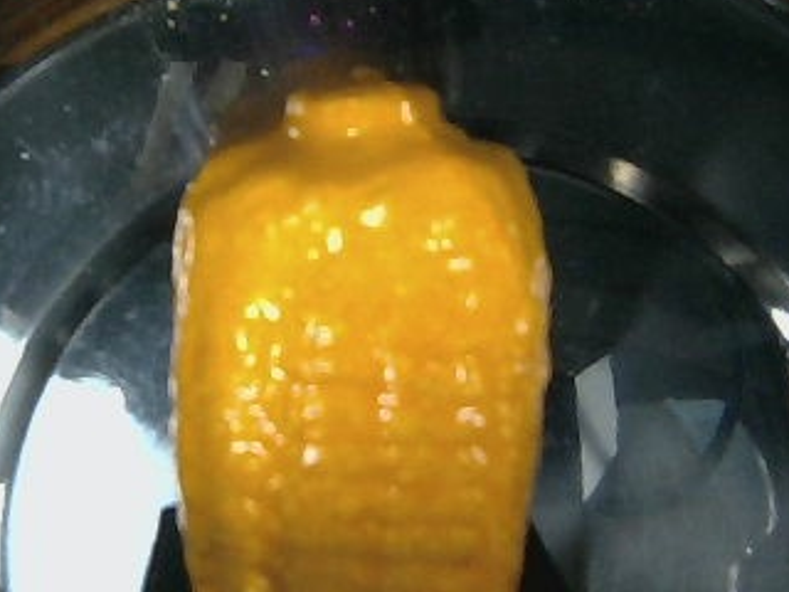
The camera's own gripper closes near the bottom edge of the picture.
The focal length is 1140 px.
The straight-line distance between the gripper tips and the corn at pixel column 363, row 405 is 49 mm.
